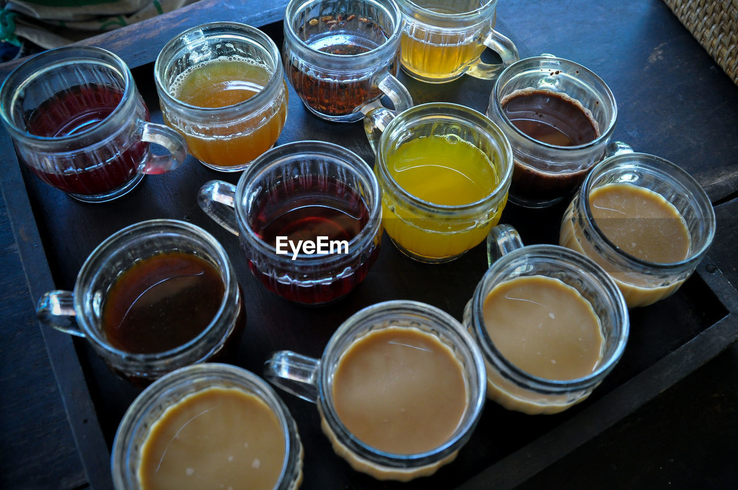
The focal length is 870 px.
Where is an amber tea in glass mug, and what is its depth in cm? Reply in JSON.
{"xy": [153, 300], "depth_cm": 38.9}
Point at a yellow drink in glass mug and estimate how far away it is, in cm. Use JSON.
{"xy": [441, 180], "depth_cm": 42.7}
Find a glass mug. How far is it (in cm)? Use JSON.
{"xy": [395, 388], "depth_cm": 37.0}
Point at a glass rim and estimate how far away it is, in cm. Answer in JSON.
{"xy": [469, 409], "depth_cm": 35.9}
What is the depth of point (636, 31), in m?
0.544
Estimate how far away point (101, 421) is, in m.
0.379
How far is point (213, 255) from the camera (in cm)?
38.6
